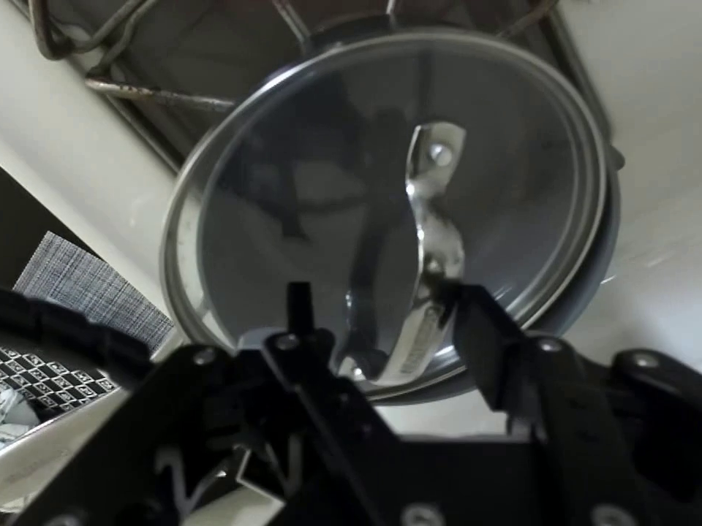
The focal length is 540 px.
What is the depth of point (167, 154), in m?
0.313
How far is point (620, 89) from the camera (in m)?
0.292
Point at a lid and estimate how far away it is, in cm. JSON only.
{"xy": [292, 212], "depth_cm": 19.9}
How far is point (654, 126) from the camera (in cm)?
30.1
